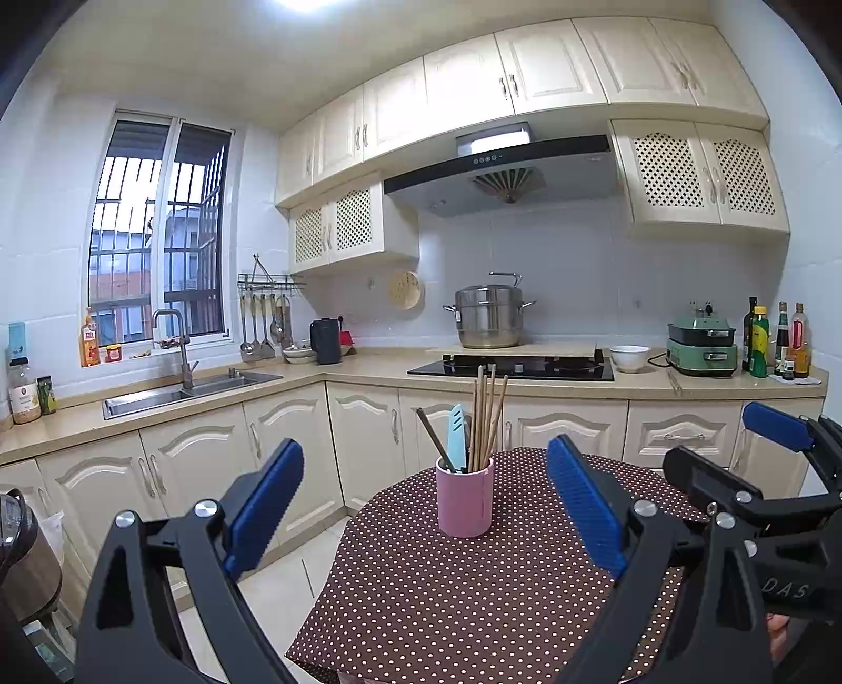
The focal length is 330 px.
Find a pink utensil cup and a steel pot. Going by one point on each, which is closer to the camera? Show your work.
Pink utensil cup: pixel (464, 498), depth ≈ 39.6 cm
Steel pot: pixel (486, 315), depth ≈ 119.7 cm
Depths: 39.6 < 119.7
Answer: pink utensil cup
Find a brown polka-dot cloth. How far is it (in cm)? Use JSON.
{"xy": [448, 589], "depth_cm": 31.0}
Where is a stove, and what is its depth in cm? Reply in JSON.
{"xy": [510, 365], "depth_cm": 110.3}
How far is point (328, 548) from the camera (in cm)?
121.8
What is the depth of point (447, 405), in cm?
110.2
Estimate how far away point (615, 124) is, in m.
0.82
